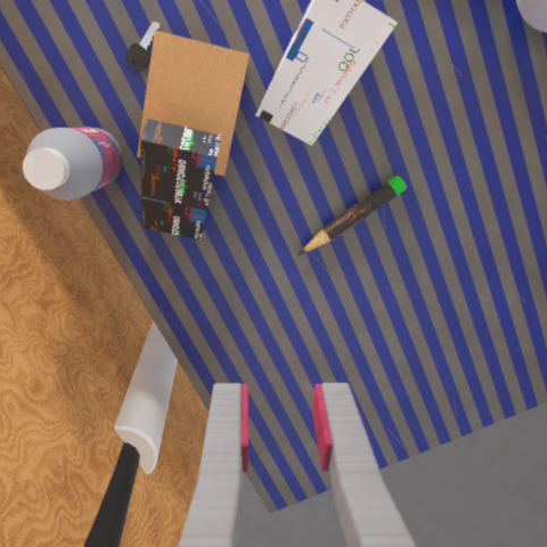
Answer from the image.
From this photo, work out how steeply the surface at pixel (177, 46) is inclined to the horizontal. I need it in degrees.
0 degrees.

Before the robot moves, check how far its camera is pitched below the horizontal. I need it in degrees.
70 degrees.

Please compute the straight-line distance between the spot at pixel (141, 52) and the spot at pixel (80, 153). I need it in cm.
14 centimetres.

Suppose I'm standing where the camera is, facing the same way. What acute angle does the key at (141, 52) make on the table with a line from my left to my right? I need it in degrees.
53 degrees.

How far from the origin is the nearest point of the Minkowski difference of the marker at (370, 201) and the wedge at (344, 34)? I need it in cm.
8 centimetres.

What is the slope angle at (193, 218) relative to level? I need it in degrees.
41 degrees.

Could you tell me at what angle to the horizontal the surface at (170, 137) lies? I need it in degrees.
49 degrees.

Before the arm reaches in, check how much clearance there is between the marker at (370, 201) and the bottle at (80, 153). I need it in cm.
21 centimetres.

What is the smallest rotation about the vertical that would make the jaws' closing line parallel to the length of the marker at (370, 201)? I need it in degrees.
36 degrees.

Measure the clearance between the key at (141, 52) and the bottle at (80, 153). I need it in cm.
7 centimetres.

